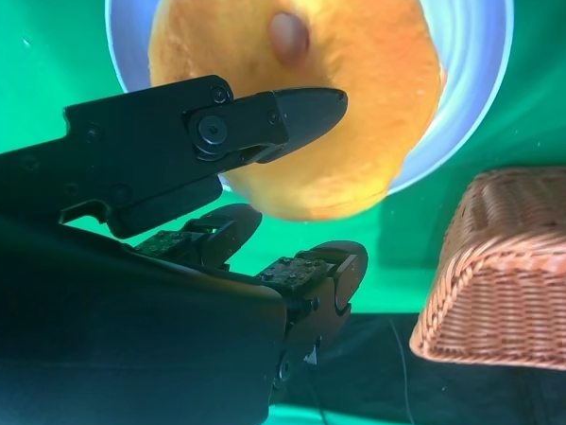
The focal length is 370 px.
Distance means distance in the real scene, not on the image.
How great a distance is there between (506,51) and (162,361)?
195 mm

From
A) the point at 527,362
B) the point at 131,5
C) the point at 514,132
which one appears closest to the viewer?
the point at 131,5

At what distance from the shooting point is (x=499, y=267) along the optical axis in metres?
0.324

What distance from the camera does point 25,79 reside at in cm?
23.2

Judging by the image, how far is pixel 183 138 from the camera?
77mm

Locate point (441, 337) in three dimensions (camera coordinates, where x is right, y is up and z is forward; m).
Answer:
(0.139, -0.109, 0.315)

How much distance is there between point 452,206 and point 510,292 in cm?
11.1

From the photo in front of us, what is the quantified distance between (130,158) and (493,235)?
182 mm

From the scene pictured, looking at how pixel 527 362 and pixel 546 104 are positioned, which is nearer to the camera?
pixel 546 104

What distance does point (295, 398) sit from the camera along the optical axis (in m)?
0.761

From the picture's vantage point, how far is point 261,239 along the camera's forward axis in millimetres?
346

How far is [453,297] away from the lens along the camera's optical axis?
8.84 inches

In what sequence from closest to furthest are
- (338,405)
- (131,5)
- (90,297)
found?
(90,297)
(131,5)
(338,405)

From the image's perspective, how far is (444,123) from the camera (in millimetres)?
215

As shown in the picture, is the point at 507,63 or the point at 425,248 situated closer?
the point at 507,63

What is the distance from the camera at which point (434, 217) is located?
297mm

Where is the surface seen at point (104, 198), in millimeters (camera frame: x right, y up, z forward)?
(-34, 3, 70)

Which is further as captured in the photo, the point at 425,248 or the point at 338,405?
the point at 338,405

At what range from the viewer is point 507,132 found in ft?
0.733

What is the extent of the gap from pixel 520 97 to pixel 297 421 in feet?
2.401

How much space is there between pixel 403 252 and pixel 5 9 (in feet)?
1.082

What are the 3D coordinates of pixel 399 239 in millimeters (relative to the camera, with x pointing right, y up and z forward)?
(104, -24, 325)

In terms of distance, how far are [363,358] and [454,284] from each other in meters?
0.616
